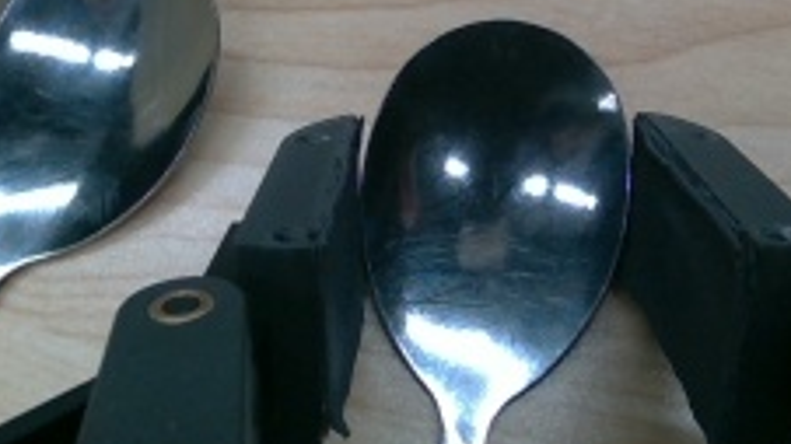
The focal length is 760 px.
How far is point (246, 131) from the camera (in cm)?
12.1
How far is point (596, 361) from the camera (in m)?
0.098
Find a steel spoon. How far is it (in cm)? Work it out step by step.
Location: (491, 239)
Edge pixels: (372, 286), (607, 286)
Span in the image = 607 − 372 = 235 px
Actual span ≈ 2.7 cm
Distance = focal length × actual span ÷ span in the image = 760 × 2.7 ÷ 235 = 8.7 cm
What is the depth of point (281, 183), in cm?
8.2
